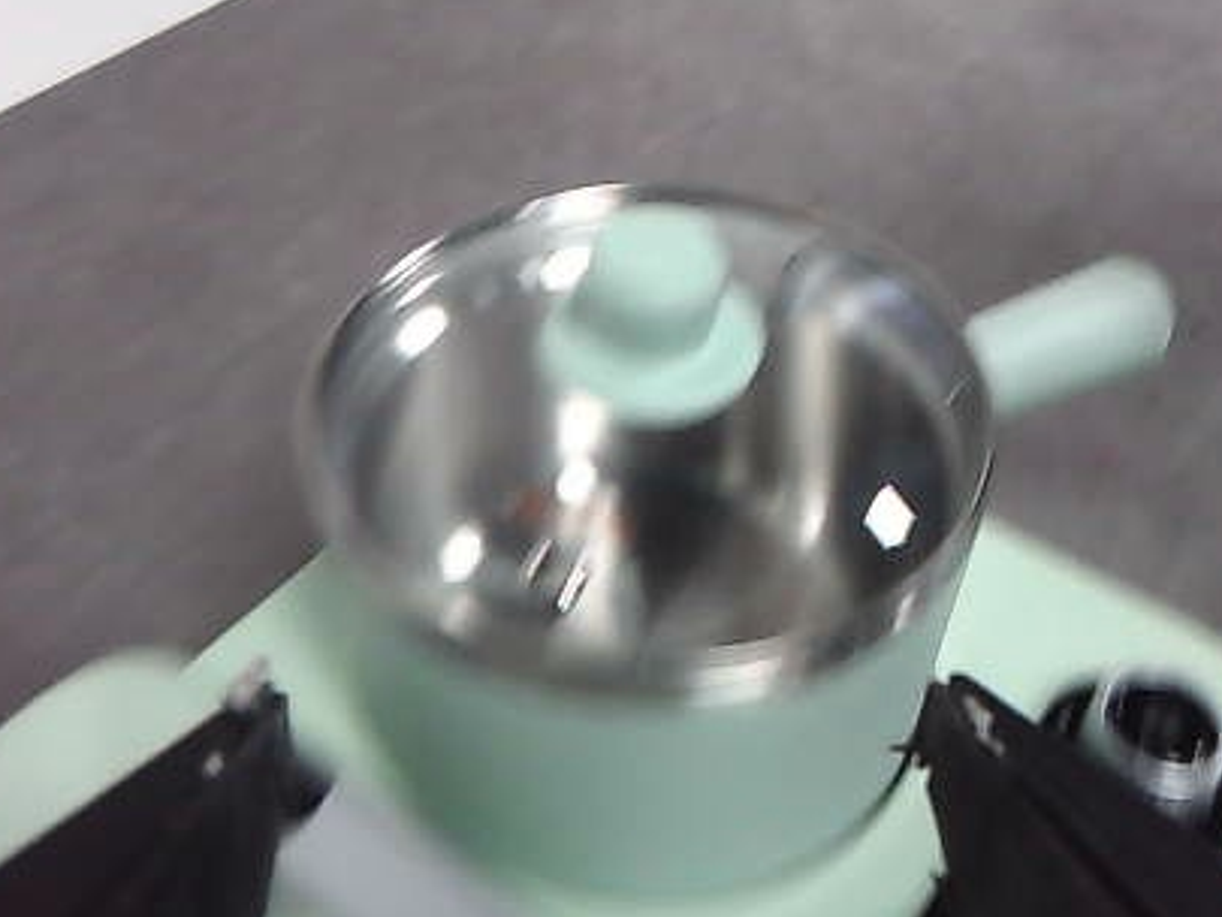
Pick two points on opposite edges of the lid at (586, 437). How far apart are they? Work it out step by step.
Physical size ≈ 15.4 cm
Edge pixels: (302, 426), (987, 454)
Apparent size = √((987 - 302)² + (454 - 426)²) = 686 px
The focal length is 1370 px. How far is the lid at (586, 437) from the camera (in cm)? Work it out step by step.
Depth = focal length × physical size / apparent size = 1370 × 15.4 / 686 = 30.8 cm
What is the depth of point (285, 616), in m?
0.383
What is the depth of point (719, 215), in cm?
36.2
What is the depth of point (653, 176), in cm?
63.8
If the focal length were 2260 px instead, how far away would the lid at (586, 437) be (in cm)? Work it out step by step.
Depth = focal length × physical size / apparent size = 2260 × 15.4 / 686 = 50.7 cm
